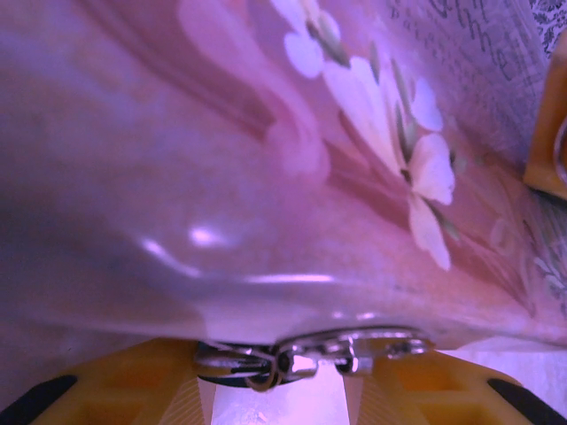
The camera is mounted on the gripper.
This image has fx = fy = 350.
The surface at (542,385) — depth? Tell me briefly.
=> The surface at (542,385) is at a depth of 273 mm.
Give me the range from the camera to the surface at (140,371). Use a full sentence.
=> Along the camera's viewing axis, the surface at (140,371) is 72 mm out.
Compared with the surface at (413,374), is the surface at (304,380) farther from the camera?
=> yes
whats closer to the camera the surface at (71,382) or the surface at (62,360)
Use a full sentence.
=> Comparing the surface at (71,382) with the surface at (62,360), the nearer to the camera is the surface at (71,382).
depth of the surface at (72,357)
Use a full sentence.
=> The picture puts the surface at (72,357) at a depth of 87 mm.
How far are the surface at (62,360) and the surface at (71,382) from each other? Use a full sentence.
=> Measured point to point, the surface at (62,360) and the surface at (71,382) are 30 mm apart.
